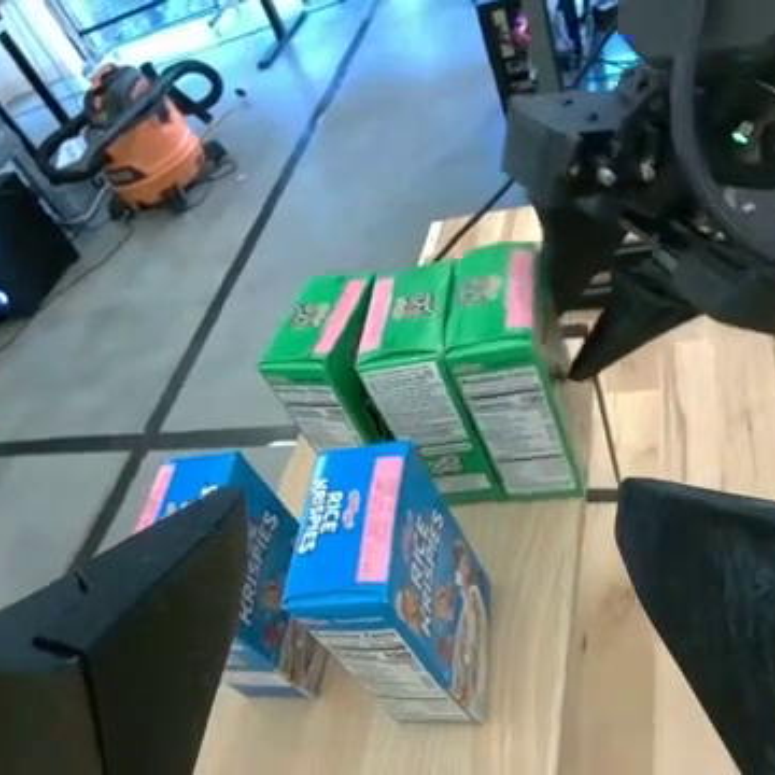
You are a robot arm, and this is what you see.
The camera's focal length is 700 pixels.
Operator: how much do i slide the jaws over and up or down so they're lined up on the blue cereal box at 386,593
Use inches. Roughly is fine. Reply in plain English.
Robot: 0 inches to the left and 4 inches down, then it's aligned.
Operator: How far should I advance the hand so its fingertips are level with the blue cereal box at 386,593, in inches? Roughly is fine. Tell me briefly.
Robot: 4 inches.
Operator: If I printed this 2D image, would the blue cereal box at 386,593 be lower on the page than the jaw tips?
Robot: Yes.
